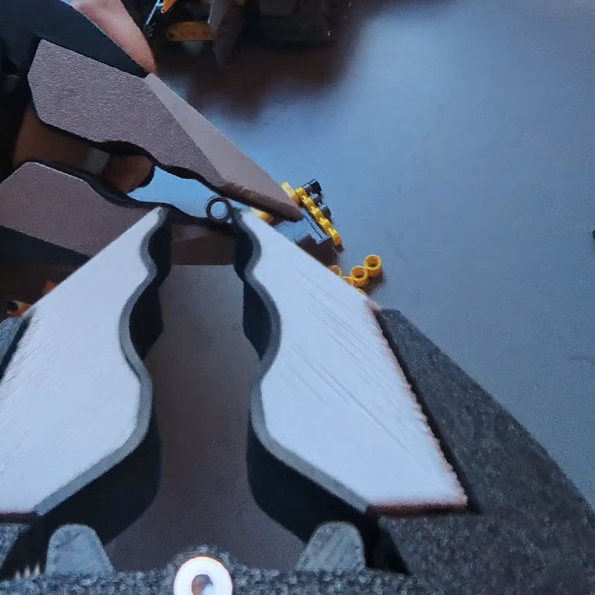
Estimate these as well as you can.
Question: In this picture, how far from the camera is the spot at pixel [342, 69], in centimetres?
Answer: Looks like 29.8 cm.

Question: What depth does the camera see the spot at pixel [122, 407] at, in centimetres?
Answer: The spot at pixel [122, 407] sits about 7.4 cm away.

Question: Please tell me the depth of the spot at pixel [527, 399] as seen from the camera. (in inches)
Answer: Roughly 8.5 in.

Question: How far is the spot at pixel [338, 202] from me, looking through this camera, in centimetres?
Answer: About 26.4 cm from the camera.

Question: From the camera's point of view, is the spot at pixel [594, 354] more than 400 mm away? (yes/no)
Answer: no

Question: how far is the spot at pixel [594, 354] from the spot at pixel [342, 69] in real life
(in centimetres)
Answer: Roughly 19.5 cm.

